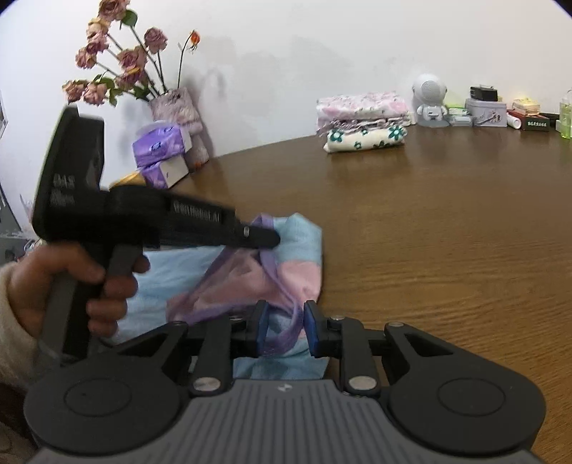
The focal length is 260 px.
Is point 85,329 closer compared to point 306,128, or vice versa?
point 85,329

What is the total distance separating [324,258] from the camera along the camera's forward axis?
241 mm

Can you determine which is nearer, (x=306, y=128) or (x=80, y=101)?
(x=306, y=128)

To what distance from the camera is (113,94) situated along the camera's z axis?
1.771ft

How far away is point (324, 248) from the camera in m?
0.253

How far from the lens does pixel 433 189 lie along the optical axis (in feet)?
0.948

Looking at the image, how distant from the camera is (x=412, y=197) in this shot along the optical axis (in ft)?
0.944

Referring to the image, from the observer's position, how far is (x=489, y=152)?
343 mm

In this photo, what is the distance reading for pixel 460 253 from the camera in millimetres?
193

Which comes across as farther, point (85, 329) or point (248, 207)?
point (248, 207)

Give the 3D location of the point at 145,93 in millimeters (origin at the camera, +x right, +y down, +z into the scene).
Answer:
(-397, -418, 598)

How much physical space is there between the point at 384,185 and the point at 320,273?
18.8 centimetres

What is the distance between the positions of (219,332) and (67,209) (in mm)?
106

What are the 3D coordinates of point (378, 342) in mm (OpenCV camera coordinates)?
(32, 35, 83)

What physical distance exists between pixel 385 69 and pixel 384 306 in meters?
0.629

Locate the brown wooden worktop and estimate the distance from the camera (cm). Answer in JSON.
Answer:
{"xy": [447, 232], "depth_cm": 22.0}

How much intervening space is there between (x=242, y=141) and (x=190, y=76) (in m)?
0.271

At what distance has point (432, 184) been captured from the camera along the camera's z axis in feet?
0.987
